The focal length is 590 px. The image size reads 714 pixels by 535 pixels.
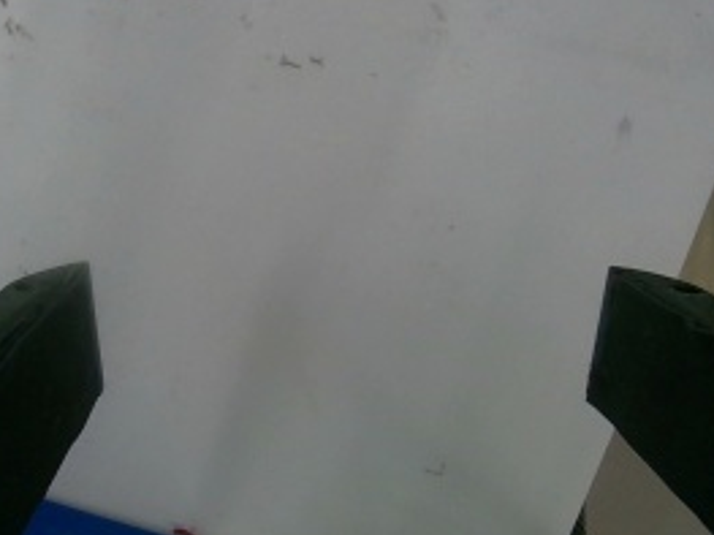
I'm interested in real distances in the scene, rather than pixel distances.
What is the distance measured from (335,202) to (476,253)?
55mm

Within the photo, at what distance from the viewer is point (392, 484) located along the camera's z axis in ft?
0.77

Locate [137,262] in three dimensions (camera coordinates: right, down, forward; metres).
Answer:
(-0.081, -0.002, 0.209)

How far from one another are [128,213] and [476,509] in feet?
0.58

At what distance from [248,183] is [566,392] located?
0.14 metres

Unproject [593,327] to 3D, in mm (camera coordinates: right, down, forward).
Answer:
(87, 22, 233)

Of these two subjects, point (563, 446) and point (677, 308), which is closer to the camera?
point (677, 308)

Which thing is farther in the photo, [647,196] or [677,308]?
[647,196]

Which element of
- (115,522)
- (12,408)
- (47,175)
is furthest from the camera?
(115,522)

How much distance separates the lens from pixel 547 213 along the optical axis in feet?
0.73

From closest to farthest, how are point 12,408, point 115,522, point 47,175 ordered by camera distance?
point 12,408 → point 47,175 → point 115,522

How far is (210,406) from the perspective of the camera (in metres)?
0.22

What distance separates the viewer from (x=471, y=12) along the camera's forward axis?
0.686ft

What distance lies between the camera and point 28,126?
0.647 ft

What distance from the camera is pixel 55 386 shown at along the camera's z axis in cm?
7.7

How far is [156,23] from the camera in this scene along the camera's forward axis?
0.646ft

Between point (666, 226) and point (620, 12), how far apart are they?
0.08m

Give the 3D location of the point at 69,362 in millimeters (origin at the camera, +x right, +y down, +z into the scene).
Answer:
(-42, 14, 82)

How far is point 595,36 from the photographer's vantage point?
21.6cm

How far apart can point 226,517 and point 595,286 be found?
16.6cm

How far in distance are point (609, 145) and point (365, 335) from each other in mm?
112

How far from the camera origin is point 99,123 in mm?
200
